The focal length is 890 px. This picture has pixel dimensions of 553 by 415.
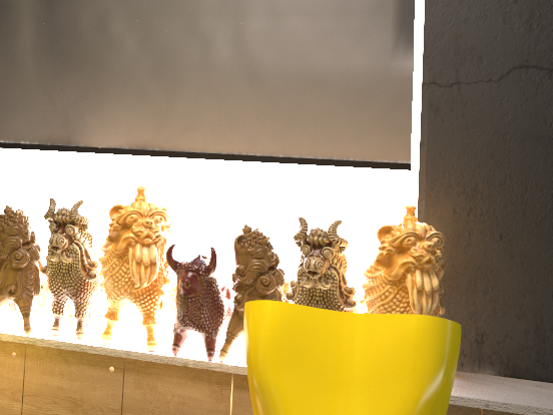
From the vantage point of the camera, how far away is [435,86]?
367 centimetres

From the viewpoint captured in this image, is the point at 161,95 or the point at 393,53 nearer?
the point at 393,53

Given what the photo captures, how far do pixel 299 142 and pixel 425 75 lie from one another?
0.63 meters

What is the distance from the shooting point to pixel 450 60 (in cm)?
365

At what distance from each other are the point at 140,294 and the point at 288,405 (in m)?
1.07

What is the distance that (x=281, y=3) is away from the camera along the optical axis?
13.2 feet

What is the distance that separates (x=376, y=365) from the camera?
2.71 metres

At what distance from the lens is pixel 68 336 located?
3.76m

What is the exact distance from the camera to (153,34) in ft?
13.7

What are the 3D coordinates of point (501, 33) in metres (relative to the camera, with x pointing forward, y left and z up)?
(3.59, -0.90, 0.70)

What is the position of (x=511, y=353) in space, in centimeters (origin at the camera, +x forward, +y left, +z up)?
(364, -90, -55)

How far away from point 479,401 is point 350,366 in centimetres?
73

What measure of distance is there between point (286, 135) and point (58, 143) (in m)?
1.17

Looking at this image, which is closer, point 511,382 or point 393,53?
point 511,382

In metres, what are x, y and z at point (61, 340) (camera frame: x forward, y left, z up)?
(3.68, 0.88, -0.55)

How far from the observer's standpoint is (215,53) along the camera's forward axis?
4.12m

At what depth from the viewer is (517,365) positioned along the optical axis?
3.64m

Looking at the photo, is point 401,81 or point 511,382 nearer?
point 511,382

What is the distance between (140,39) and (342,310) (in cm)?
167

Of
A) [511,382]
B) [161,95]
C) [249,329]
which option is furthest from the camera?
[161,95]

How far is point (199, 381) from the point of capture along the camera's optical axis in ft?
11.7

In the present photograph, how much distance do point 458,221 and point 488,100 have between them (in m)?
0.50

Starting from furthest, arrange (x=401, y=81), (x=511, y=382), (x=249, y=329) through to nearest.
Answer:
(x=401, y=81) → (x=511, y=382) → (x=249, y=329)
